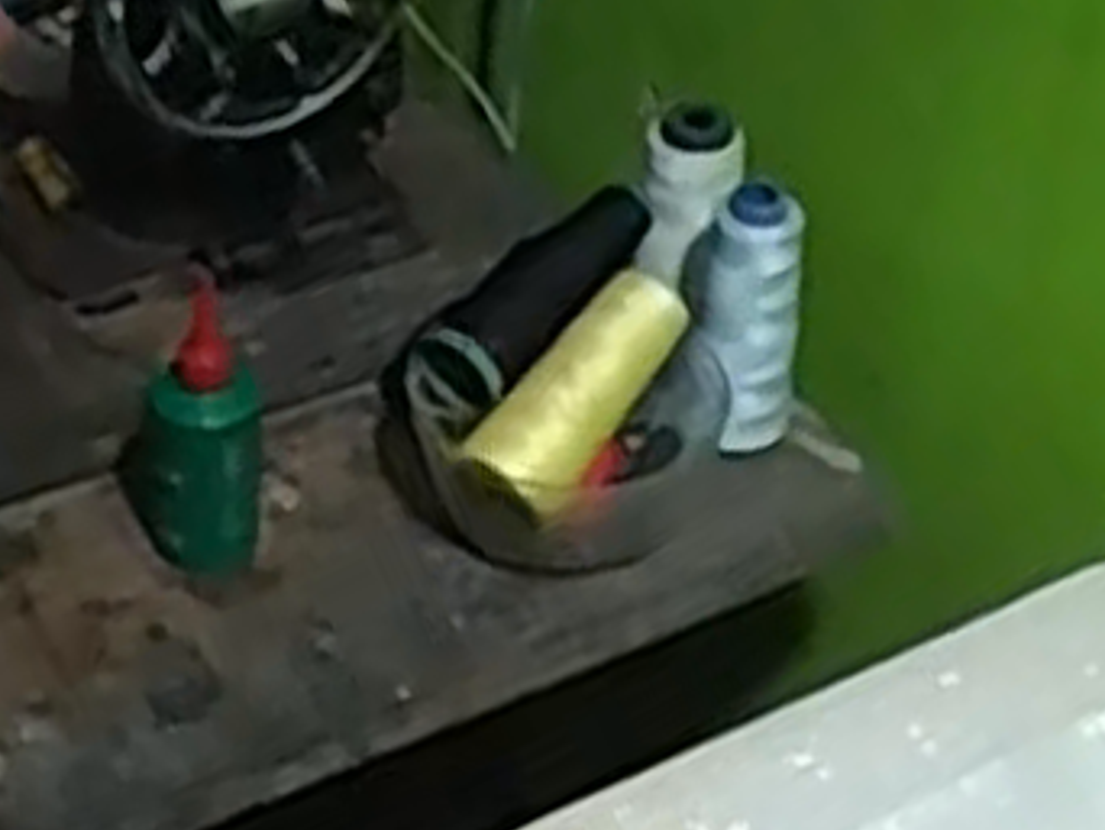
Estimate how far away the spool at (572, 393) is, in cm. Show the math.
Edges: (676, 288), (500, 492)
Physical size: about 10.5 cm
Size in pixels = sqrt((676 - 500)^2 + (492 - 288)^2) = 269 px
Focal length: about 2290 px
Depth = focal length * physical size / size in pixels = 2290 * 10.5 / 269 = 89.4 cm
